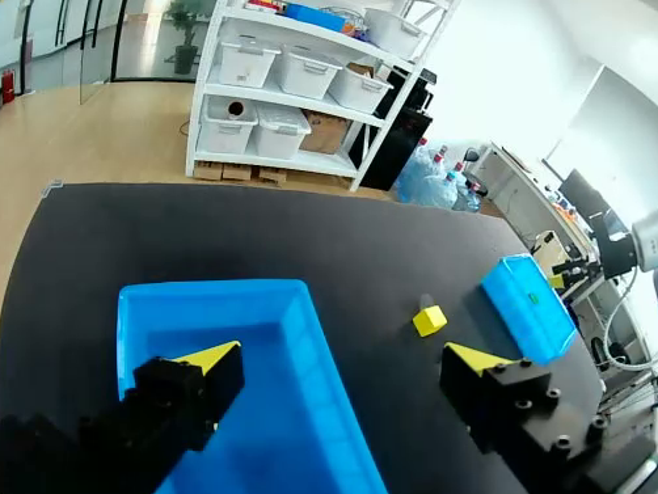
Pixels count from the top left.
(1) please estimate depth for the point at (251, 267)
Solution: Maybe 0.33 meters.
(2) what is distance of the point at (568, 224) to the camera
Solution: I'd estimate 1.54 meters.
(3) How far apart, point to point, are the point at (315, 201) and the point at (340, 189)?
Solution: Around 1.41 meters.
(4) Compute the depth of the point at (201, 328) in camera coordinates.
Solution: Roughly 0.25 meters from the viewpoint.
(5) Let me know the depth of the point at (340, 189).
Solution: Maybe 1.84 meters.
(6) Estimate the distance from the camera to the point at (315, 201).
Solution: It's about 0.46 meters away.
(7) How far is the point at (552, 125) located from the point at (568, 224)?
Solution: Approximately 1.87 meters.
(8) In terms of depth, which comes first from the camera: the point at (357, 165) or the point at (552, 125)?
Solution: The point at (357, 165), it seems.
